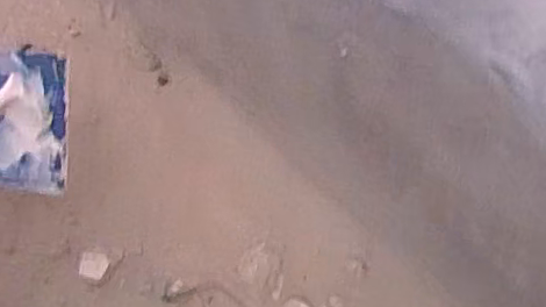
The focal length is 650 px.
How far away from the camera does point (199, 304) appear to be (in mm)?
530

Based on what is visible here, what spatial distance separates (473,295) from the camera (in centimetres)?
52.2

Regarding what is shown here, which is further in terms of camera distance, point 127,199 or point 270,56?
point 127,199

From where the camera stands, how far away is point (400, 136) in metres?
0.41

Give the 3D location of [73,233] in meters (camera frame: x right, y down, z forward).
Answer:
(-0.173, 0.069, 0.555)

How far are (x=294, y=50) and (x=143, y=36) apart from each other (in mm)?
238

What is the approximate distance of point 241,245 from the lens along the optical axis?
1.791 feet

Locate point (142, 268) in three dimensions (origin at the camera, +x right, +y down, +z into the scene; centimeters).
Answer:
(-11.1, 9.7, 54.2)

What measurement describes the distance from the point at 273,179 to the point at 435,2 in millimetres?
284

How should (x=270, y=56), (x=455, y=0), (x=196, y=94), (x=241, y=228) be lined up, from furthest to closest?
(x=196, y=94)
(x=241, y=228)
(x=270, y=56)
(x=455, y=0)

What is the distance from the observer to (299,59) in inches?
17.56

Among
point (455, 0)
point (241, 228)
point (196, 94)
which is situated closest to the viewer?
point (455, 0)

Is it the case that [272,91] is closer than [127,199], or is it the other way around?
[272,91]

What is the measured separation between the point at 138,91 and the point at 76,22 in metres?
0.10

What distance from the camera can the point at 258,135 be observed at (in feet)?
1.89

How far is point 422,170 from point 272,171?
0.568 feet

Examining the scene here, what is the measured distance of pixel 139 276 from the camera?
0.54 metres

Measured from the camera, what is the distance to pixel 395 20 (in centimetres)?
33.1

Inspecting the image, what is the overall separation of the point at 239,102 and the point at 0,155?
19.9 cm

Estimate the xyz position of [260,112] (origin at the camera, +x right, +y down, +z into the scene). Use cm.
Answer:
(-1.1, -3.4, 55.0)

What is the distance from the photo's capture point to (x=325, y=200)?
21.64 inches

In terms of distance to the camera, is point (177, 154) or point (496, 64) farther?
point (177, 154)

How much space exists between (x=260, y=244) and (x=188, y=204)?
7.4 centimetres
